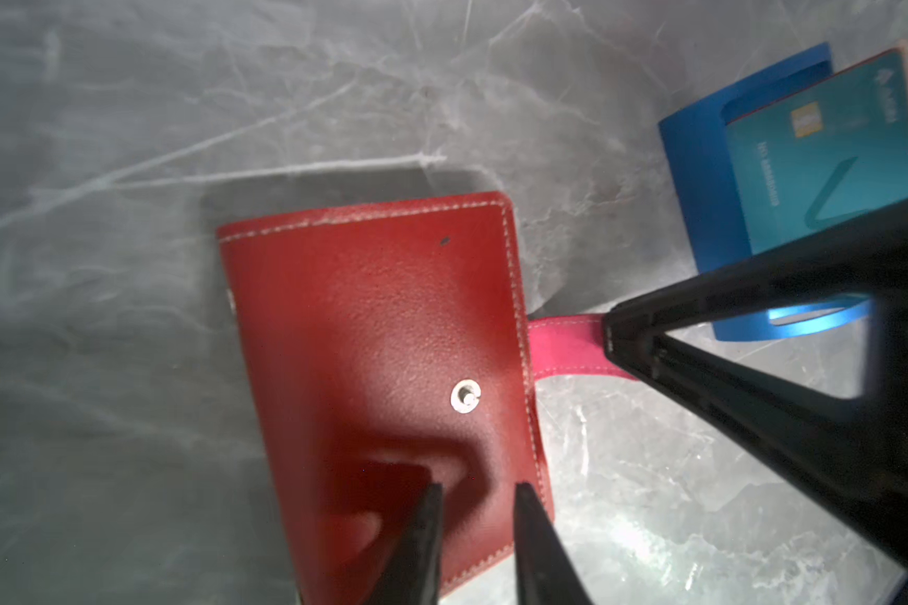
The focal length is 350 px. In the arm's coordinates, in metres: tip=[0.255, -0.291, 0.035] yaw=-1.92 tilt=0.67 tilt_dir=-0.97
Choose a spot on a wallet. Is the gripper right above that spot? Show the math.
Wallet: pixel (380, 340)
Spot straight below the gripper: (480, 505)
Gap right in the picture: about -0.027 m
Gap up in the picture: about 0.041 m
Picture right, in the arm's axes = (cos(yaw), sin(yaw)) = (cos(-1.92), sin(-1.92)) = (-0.342, -0.940)
Picture up, in the arm's axes = (-sin(yaw), cos(yaw)) = (0.940, -0.342)
Move = gap right * picture right + gap up * picture up = -0.027 * (-0.342, -0.940) + 0.041 * (0.940, -0.342) = (0.048, 0.011) m
Target = tip + move = (0.255, -0.291) + (0.048, 0.011) = (0.303, -0.280) m
Distance to move = sqrt(0.048^2 + 0.011^2) = 0.049 m
Lined up (within 0.02 m)? 0.049 >= 0.02, so no
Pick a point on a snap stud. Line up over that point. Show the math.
Snap stud: pixel (466, 395)
Spot straight below the gripper: (480, 505)
Gap right in the picture: about -0.002 m
Gap up in the picture: about 0.027 m
Picture right, in the arm's axes = (cos(yaw), sin(yaw)) = (cos(-1.92), sin(-1.92)) = (-0.342, -0.940)
Picture up, in the arm's axes = (-sin(yaw), cos(yaw)) = (0.940, -0.342)
Move = gap right * picture right + gap up * picture up = -0.002 * (-0.342, -0.940) + 0.027 * (0.940, -0.342) = (0.026, -0.007) m
Target = tip + move = (0.255, -0.291) + (0.026, -0.007) = (0.281, -0.298) m
Distance to move = sqrt(0.026^2 + (-0.007)^2) = 0.027 m
Already lined up (within 0.02 m)? 0.027 >= 0.02, so no
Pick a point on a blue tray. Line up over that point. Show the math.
Blue tray: pixel (700, 194)
Spot straight below the gripper: (480, 505)
Gap right in the picture: about 0.114 m
Gap up in the picture: about 0.100 m
Picture right, in the arm's axes = (cos(yaw), sin(yaw)) = (cos(-1.92), sin(-1.92)) = (-0.342, -0.940)
Picture up, in the arm's axes = (-sin(yaw), cos(yaw)) = (0.940, -0.342)
Move = gap right * picture right + gap up * picture up = 0.114 * (-0.342, -0.940) + 0.100 * (0.940, -0.342) = (0.055, -0.141) m
Target = tip + move = (0.255, -0.291) + (0.055, -0.141) = (0.310, -0.432) m
Distance to move = sqrt(0.055^2 + (-0.141)^2) = 0.151 m
Already lined up (within 0.02 m)? 0.151 >= 0.02, so no
